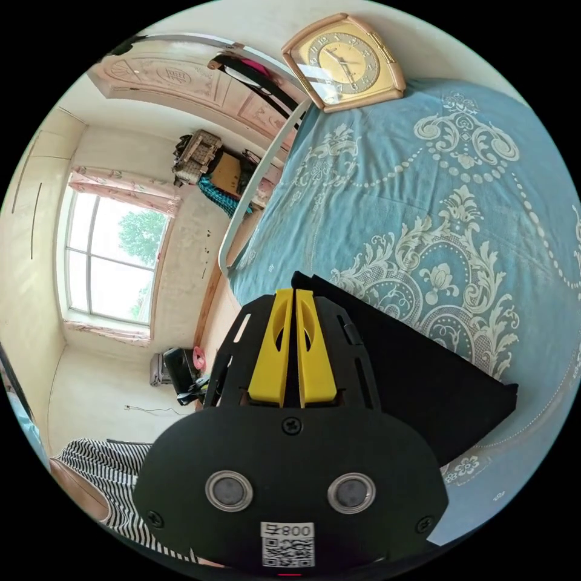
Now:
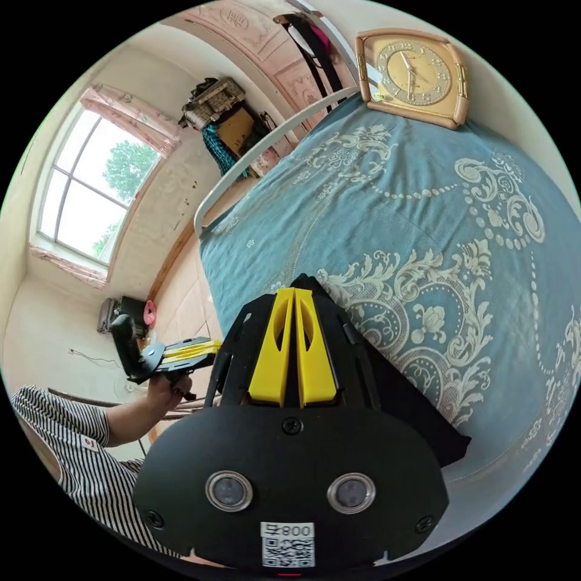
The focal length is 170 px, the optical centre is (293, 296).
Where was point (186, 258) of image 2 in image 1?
[220, 299]
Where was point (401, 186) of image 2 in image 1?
[376, 173]
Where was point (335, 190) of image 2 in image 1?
[324, 199]
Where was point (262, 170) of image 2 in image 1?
[264, 201]
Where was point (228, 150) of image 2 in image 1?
[227, 194]
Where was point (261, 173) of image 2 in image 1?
[264, 205]
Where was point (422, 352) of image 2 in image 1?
[440, 311]
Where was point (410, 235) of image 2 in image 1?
[396, 211]
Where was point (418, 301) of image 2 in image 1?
[422, 266]
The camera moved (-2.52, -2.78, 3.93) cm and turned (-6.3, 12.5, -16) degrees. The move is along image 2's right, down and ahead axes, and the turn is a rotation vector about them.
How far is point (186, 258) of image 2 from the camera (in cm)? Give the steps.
In image 1: (220, 299)
Lens distortion: too large to triangulate
Depth by eye: about 221.0 cm
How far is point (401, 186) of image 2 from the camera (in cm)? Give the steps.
In image 1: (376, 173)
Lens distortion: too large to triangulate
Depth by eye: about 24.4 cm
